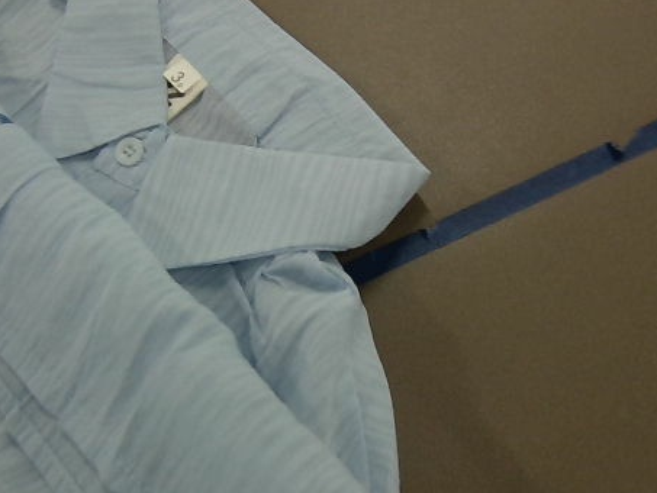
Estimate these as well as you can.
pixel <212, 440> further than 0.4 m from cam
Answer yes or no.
No
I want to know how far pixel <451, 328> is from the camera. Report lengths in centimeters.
22.5
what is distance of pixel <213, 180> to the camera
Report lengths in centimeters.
25.9
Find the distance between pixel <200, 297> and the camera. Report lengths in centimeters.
23.7
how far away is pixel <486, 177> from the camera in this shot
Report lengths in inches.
9.7
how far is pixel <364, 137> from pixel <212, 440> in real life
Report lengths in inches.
4.9
